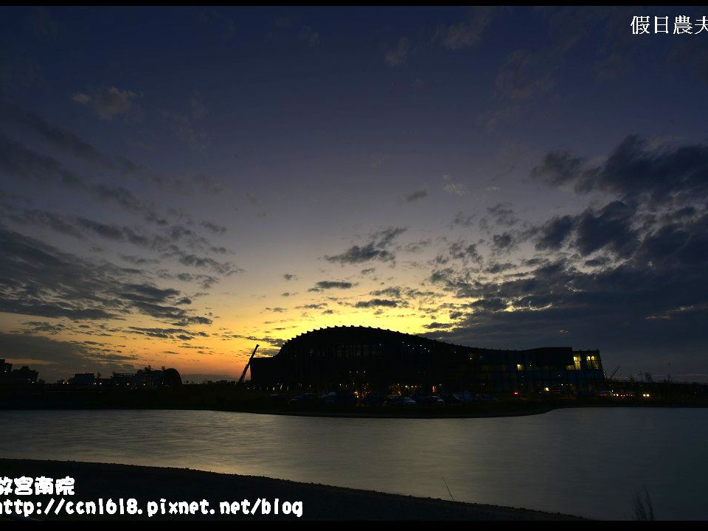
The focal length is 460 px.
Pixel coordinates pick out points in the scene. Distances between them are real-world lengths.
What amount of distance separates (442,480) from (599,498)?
22.9 feet

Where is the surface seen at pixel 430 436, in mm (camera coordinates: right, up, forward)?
(6536, -14627, 39591)

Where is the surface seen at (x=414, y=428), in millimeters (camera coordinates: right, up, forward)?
(6124, -16493, 47099)

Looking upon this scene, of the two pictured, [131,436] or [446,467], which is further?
[131,436]

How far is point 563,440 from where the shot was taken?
124 ft

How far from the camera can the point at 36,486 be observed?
17637 millimetres

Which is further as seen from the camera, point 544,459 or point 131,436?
point 131,436

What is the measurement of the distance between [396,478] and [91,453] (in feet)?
68.6

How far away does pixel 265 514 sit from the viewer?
15514 mm

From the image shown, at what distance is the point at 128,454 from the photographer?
3067 centimetres

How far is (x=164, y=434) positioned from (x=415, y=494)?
30.1 m

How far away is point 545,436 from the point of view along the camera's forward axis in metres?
40.6

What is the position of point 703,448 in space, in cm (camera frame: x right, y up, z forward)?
(2700, -1406, 3541)

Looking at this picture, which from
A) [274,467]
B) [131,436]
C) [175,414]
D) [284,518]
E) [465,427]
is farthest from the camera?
[175,414]

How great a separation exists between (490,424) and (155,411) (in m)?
56.9

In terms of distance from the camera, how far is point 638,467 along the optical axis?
26.9m

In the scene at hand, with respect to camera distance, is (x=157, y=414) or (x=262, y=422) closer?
(x=262, y=422)

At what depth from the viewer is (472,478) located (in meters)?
23.5

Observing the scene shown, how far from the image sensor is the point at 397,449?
32365 millimetres

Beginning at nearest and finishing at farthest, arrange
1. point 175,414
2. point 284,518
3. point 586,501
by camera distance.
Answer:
1. point 284,518
2. point 586,501
3. point 175,414

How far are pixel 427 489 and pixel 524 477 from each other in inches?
243

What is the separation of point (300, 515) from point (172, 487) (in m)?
6.02

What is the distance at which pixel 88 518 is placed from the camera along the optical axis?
14.8 metres
